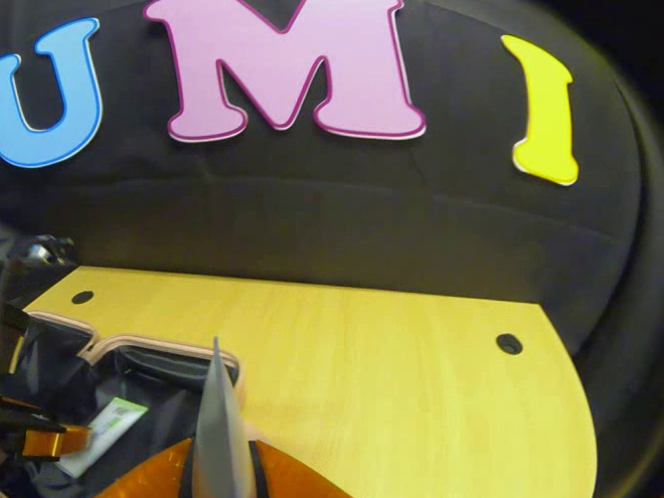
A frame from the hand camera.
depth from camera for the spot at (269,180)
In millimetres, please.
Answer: ~471 mm
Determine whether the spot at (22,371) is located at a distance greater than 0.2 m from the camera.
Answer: yes
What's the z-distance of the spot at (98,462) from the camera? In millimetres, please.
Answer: ~205 mm
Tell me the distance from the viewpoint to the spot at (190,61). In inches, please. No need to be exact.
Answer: ~14 in
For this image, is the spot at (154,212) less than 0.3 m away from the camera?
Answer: no
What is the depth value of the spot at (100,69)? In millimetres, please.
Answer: ~326 mm
